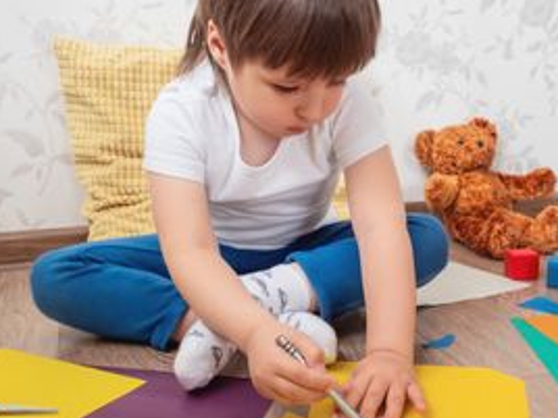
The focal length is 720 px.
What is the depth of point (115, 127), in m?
1.354
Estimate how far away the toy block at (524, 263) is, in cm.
119.0
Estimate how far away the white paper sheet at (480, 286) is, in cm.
115.6
